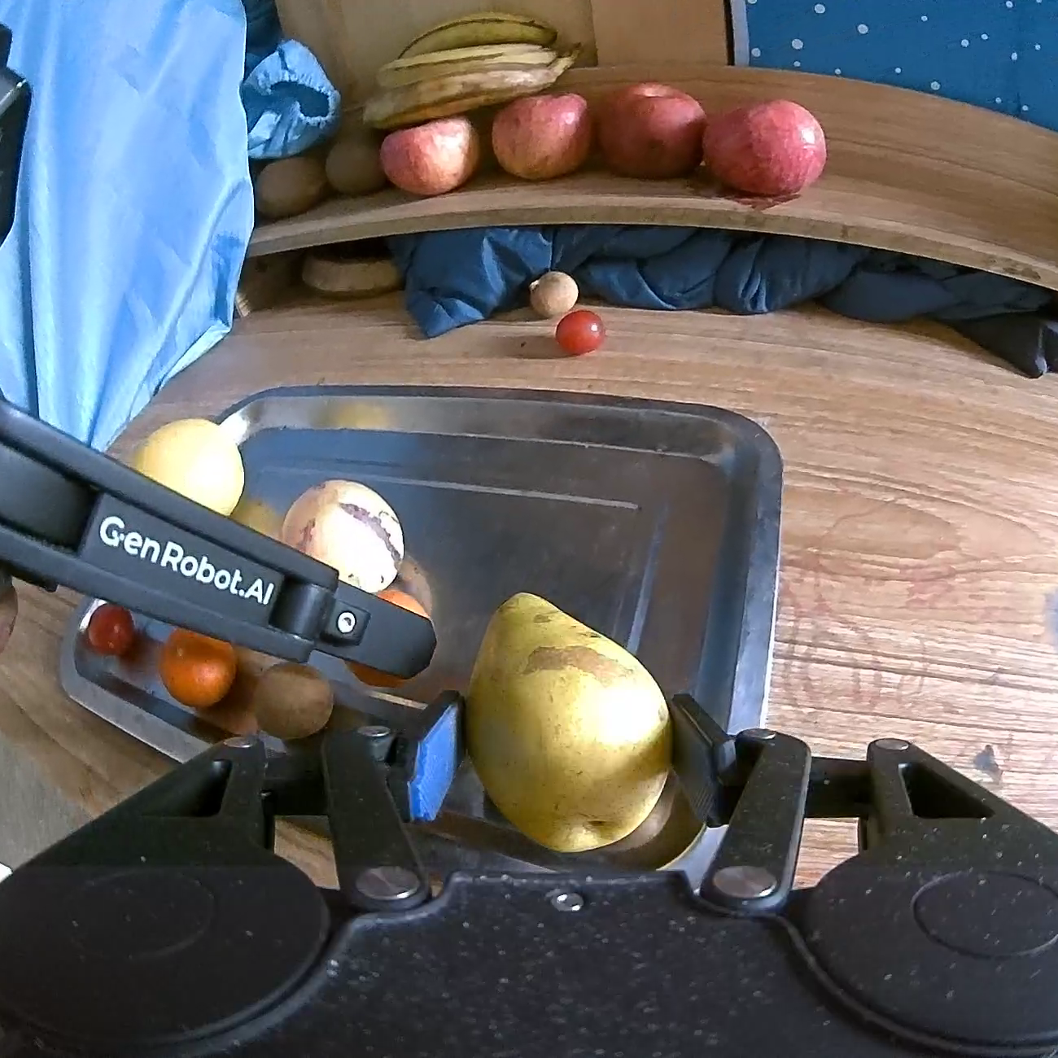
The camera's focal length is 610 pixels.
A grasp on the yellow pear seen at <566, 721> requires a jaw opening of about 0.050 m.
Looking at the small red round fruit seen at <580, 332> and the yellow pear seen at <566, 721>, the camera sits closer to the yellow pear.
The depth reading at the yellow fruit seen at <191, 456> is 0.238 m.
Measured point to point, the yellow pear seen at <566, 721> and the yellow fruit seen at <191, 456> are 0.225 m apart.
